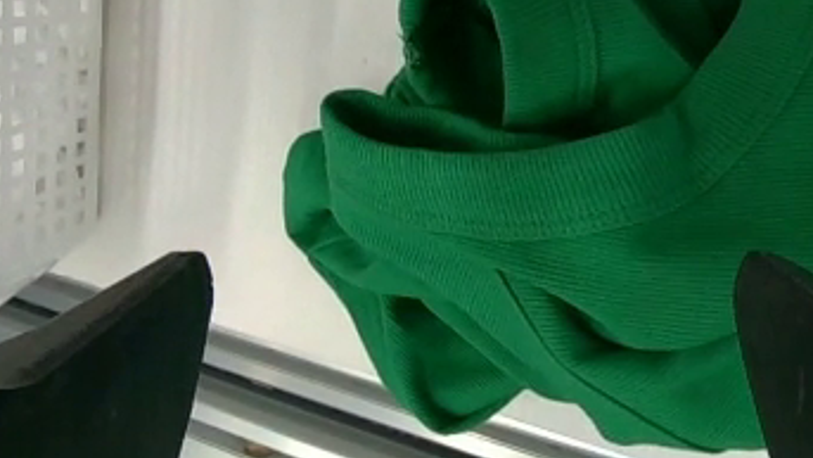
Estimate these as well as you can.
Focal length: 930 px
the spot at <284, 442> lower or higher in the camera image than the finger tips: lower
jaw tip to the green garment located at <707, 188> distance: 9.6 cm
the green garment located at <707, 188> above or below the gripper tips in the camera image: above
